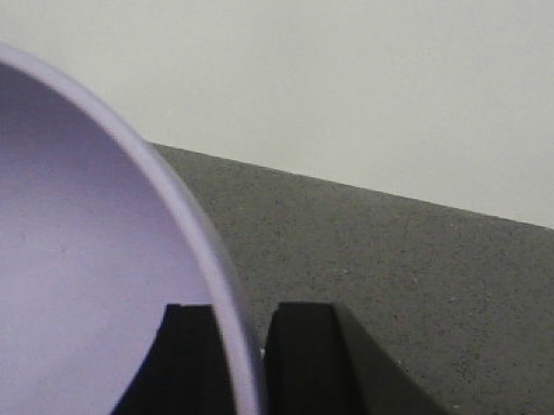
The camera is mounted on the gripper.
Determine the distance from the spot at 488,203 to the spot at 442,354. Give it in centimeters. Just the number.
21
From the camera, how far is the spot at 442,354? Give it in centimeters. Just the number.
49
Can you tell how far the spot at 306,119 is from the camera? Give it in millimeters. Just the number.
670
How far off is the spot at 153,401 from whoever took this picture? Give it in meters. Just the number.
0.08
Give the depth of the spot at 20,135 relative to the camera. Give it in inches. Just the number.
5
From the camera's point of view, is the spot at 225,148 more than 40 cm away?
yes
